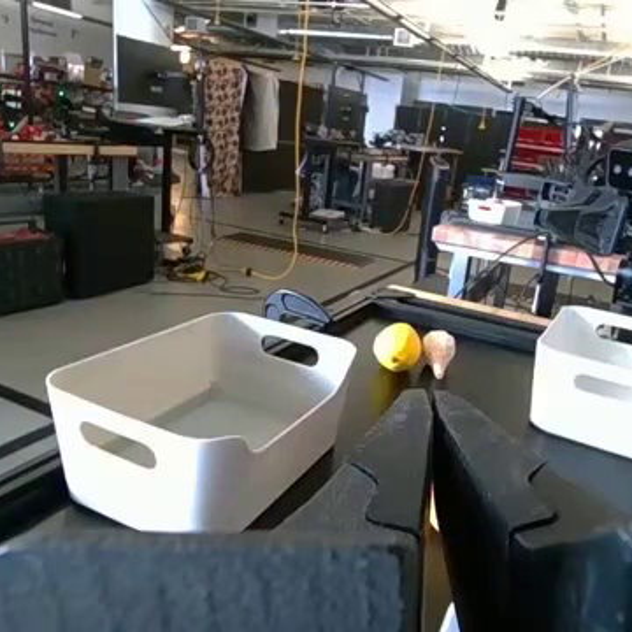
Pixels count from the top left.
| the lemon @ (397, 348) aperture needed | 5.3 centimetres |
